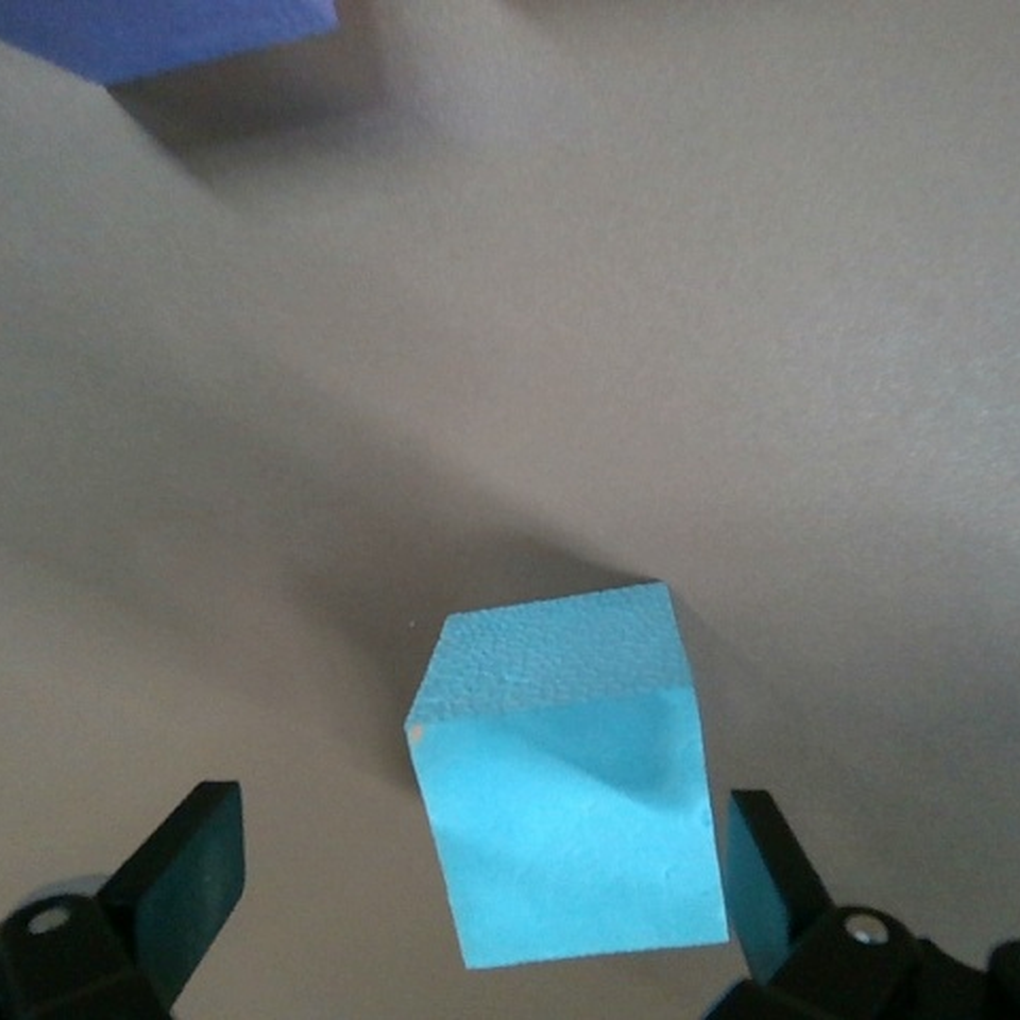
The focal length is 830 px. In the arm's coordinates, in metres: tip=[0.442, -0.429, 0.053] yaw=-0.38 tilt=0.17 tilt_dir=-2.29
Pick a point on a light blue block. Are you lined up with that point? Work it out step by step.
Light blue block: pixel (553, 723)
Going straight down, the gripper lands at: (486, 830)
Offset right in the picture ≈ 0.014 m
Offset up in the picture ≈ 0.025 m
Picture right, in the arm's axes = (cos(yaw), sin(yaw)) = (cos(-0.38), sin(-0.38)) = (0.929, -0.371)
Picture up, in the arm's axes = (-sin(yaw), cos(yaw)) = (0.371, 0.929)
Move = offset right * picture right + offset up * picture up = 0.014 * (0.929, -0.371) + 0.025 * (0.371, 0.929) = (0.022, 0.018) m
New position = tip + move = (0.442, -0.429) + (0.022, 0.018) = (0.464, -0.411) m
Length of the move = sqrt(0.022^2 + 0.018^2) = 0.028 m
Lined up (within 0.02 m)? 0.028 >= 0.02, so no
